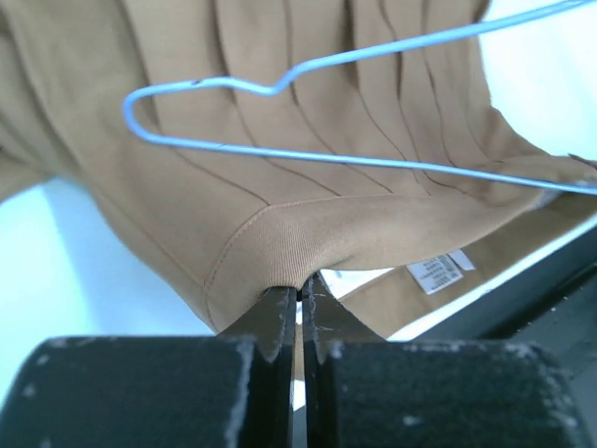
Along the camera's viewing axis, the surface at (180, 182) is 8.1 in out.
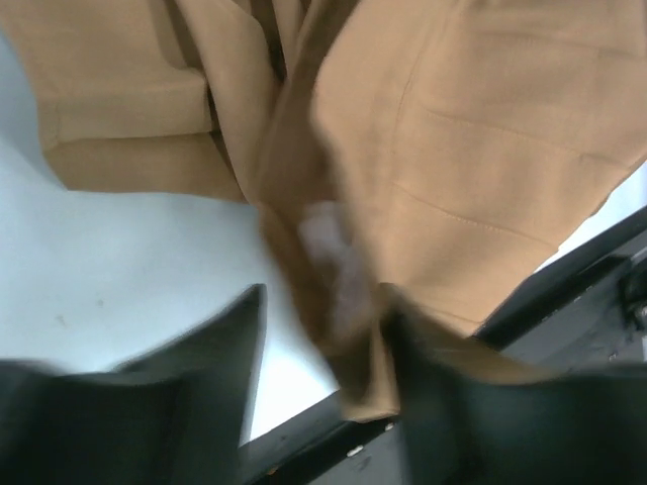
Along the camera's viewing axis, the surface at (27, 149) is 5.8 in out.
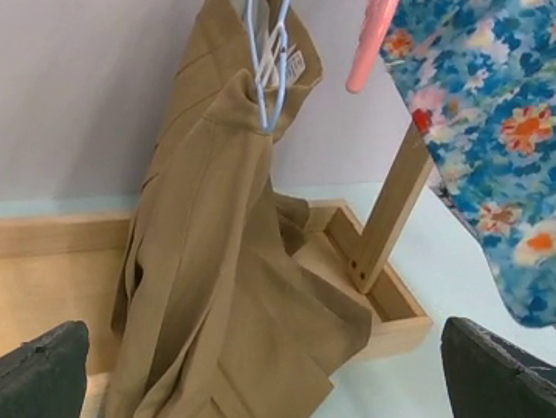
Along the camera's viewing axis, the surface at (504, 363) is 4.3 in out.
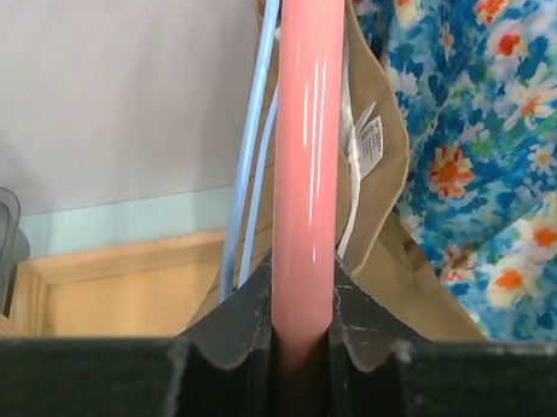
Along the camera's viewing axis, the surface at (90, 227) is 24.0 in out.
